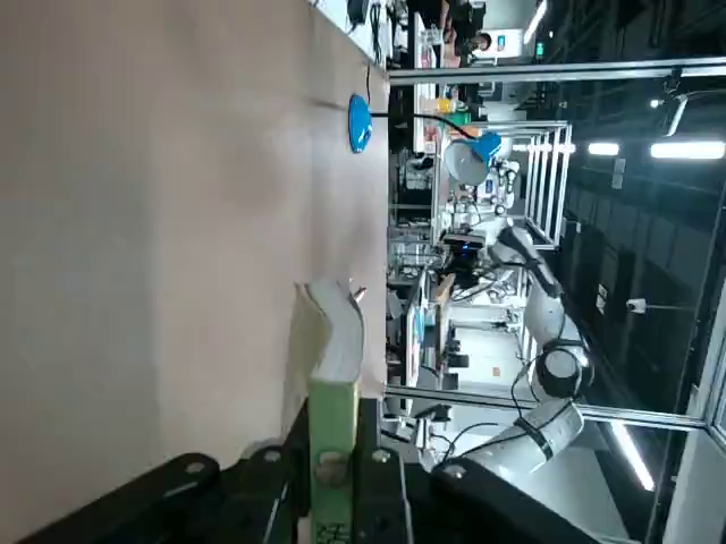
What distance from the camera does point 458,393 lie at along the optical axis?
1.625m

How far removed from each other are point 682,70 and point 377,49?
833mm

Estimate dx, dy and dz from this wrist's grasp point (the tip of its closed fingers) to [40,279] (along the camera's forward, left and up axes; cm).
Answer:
(13.8, 21.0, 5.0)

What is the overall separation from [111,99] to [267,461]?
349 mm

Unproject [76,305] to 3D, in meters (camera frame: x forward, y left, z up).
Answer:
(0.321, 0.212, -0.020)

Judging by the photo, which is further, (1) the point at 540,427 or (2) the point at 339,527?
(1) the point at 540,427

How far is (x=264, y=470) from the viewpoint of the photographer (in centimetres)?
10.3

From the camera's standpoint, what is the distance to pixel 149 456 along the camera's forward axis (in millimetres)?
404

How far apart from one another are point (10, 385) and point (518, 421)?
979mm

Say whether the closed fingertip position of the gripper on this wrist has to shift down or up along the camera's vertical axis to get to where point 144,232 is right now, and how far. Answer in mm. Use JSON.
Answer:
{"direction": "up", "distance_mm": 91}

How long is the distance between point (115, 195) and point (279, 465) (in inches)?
12.82

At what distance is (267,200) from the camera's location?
2.046 ft

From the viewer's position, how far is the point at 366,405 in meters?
0.143

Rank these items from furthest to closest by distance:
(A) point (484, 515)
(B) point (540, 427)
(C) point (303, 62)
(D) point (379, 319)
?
(D) point (379, 319)
(B) point (540, 427)
(C) point (303, 62)
(A) point (484, 515)

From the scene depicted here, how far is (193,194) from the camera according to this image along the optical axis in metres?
0.454

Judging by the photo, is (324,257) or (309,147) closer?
(309,147)

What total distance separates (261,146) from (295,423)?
53.2 centimetres

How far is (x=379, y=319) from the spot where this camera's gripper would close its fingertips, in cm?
138.5

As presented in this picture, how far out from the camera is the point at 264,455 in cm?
10.9

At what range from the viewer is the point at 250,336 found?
0.595 m

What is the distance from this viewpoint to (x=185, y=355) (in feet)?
1.478

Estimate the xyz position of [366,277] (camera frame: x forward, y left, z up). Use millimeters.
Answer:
(1292, -6, 3)

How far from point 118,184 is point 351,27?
31.90 inches

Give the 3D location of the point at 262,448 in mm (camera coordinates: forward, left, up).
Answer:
(111, 26, -43)

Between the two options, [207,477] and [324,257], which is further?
[324,257]

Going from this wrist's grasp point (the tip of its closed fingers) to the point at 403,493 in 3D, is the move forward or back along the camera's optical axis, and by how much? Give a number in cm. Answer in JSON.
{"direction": "back", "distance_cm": 6.4}

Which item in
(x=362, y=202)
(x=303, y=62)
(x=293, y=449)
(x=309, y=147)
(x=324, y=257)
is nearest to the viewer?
(x=293, y=449)
